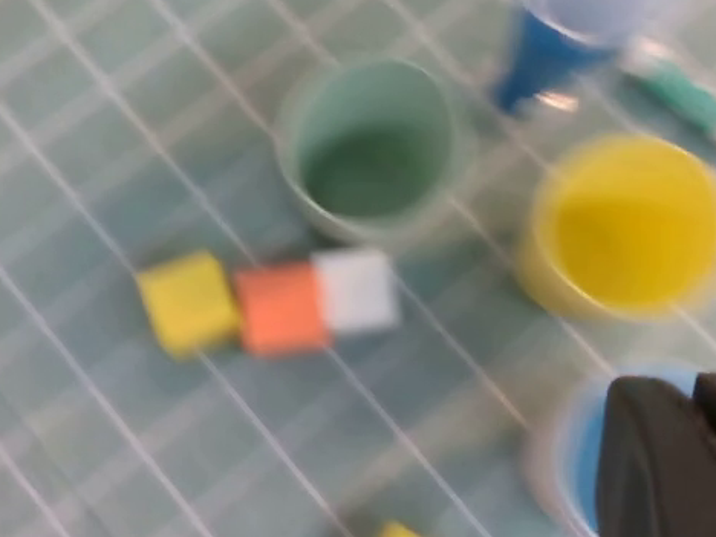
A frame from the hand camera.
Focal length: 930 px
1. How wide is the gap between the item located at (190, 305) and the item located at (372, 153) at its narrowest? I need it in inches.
1.7
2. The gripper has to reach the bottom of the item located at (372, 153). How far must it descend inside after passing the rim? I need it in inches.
3.4
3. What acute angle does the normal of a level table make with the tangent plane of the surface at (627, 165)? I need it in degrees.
2
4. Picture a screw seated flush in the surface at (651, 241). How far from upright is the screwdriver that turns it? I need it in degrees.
80
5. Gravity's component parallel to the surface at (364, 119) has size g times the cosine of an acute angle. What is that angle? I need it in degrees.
4
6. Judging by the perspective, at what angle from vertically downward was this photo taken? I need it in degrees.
15
